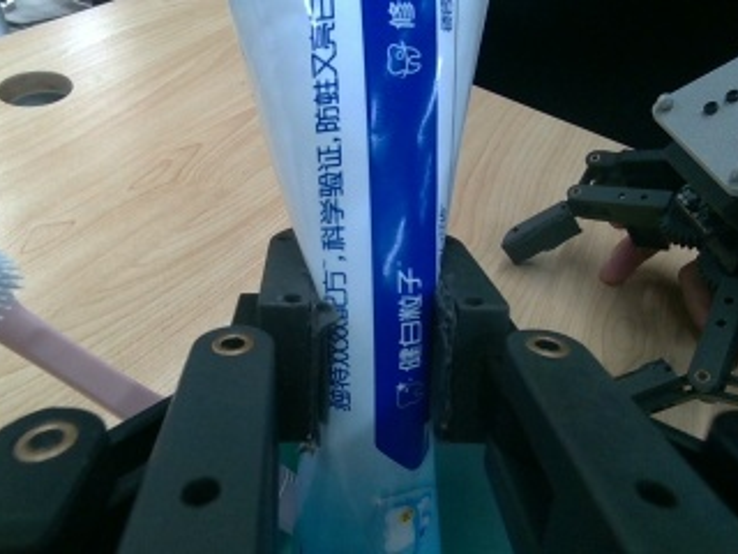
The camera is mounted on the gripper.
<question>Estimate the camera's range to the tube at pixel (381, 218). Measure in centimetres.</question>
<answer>8.4 cm</answer>
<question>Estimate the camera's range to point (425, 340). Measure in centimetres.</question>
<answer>9.1 cm</answer>
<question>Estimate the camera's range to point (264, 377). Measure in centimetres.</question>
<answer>6.8 cm</answer>
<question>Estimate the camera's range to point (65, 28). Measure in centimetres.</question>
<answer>39.9 cm</answer>
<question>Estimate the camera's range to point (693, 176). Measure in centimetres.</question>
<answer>21.3 cm</answer>
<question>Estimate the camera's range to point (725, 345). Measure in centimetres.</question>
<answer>20.8 cm</answer>
